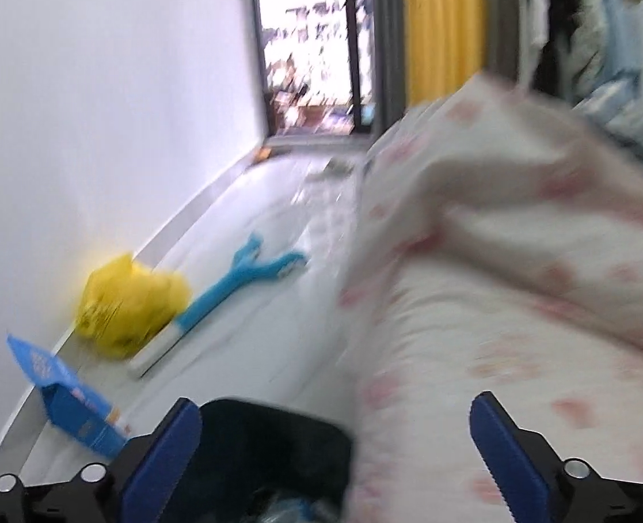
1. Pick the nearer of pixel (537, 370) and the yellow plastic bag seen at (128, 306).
Pixel (537, 370)
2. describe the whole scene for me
A narrow strip of pale, shiny floor runs between a white wall and a bed with patterned bedding, toward a bright glass door or window. Several items sit on the floor along the wall, and clothes are visible at the upper right. Two gripper jaws show at the bottom, with a dark bin-like object between them.
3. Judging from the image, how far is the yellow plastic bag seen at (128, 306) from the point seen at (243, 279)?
36.6 centimeters
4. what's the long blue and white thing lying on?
the pale, shiny floor
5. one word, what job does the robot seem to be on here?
tidying
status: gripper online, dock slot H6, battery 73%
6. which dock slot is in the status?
The dock slot is H6.
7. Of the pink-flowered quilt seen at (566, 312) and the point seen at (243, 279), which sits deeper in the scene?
The point seen at (243, 279)
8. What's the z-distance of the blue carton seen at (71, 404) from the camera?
47.1 centimeters
